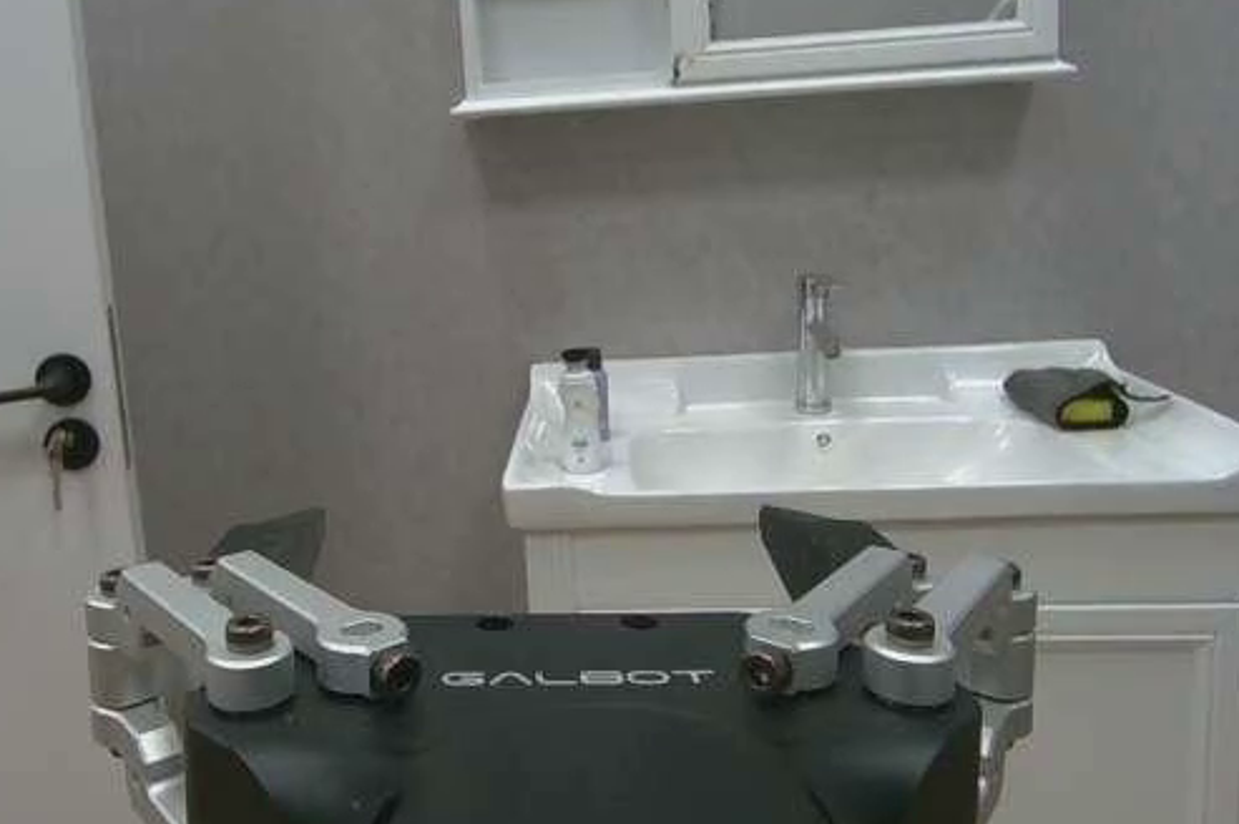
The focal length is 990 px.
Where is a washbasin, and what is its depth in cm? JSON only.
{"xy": [923, 438], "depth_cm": 124.3}
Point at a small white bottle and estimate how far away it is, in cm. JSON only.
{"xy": [576, 388], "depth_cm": 110.5}
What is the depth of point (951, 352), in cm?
134.4
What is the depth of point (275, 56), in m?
1.37
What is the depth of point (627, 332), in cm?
139.1
